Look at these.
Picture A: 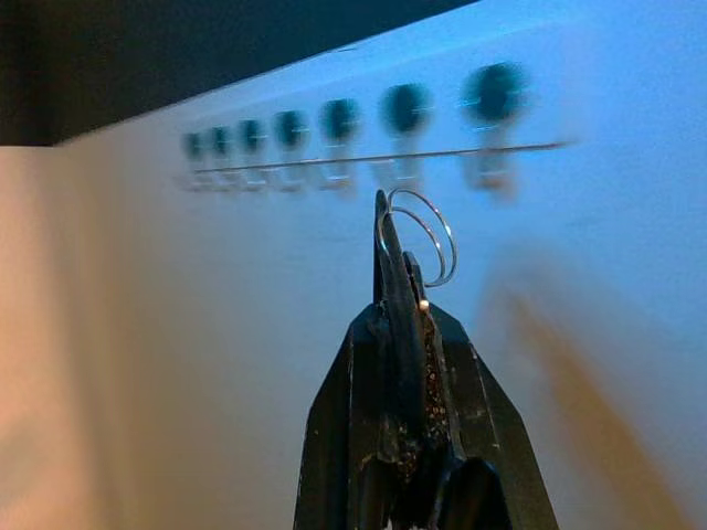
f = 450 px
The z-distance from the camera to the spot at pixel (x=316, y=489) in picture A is six centimetres.
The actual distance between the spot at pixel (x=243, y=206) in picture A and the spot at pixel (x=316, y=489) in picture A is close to twenty-six centimetres.
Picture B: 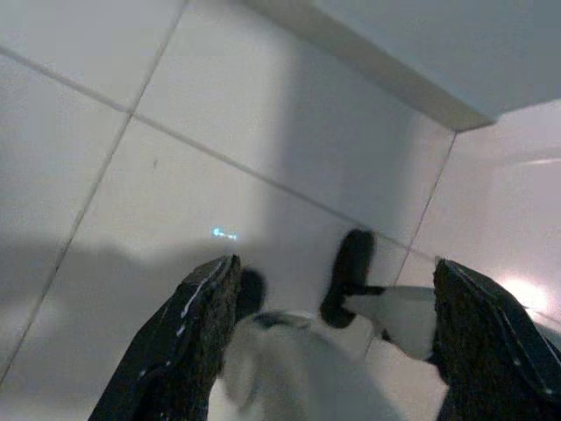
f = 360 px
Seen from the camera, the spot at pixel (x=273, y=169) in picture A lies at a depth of twenty-eight centimetres.
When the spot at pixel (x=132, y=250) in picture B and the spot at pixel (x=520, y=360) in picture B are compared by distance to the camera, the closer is the spot at pixel (x=520, y=360) in picture B.
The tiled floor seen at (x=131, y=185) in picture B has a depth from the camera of fifty-eight centimetres.
